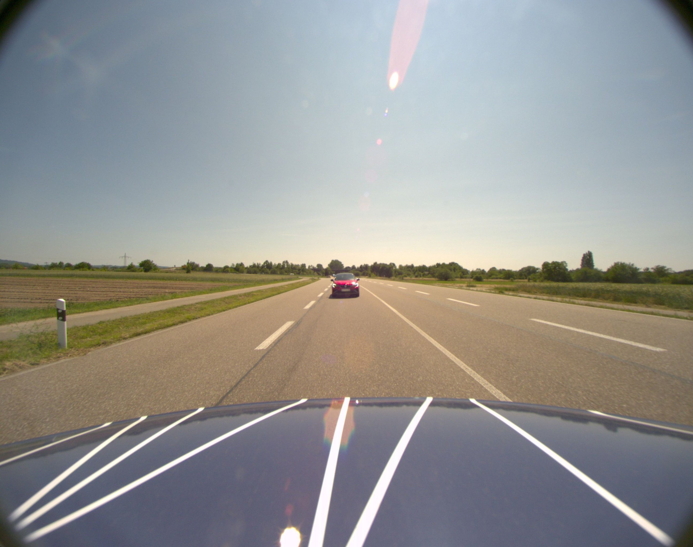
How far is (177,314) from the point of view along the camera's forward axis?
36.3ft

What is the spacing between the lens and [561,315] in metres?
8.44

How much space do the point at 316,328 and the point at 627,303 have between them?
72.7 feet

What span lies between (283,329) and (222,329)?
2024 millimetres

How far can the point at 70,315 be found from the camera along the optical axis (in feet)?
34.6

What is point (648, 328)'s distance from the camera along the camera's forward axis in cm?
649

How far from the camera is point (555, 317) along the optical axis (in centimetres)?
818

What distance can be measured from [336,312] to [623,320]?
9348 mm

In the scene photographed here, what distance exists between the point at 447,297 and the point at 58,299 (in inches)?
1137

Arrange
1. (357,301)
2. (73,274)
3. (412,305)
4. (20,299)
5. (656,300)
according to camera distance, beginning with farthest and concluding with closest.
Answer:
(73,274) → (20,299) → (656,300) → (357,301) → (412,305)

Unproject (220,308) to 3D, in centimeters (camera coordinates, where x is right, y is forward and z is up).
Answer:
(-688, 1318, -177)

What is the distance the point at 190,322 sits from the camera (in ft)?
29.4

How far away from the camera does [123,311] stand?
12.2m

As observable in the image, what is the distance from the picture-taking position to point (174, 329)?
26.2ft

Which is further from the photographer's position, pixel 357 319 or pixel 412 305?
pixel 412 305

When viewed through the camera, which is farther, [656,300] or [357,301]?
[656,300]

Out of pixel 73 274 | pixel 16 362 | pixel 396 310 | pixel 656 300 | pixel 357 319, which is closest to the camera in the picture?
pixel 16 362

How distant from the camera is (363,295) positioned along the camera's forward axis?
18098 millimetres

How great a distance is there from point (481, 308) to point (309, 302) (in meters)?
9.07

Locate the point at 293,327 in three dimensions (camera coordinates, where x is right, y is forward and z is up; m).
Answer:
(-1.76, 7.91, -1.66)

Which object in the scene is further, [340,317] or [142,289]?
[142,289]

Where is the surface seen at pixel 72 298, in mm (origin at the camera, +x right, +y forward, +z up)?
(-22694, 20078, -1846)

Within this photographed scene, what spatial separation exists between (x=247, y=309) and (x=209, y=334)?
5175mm
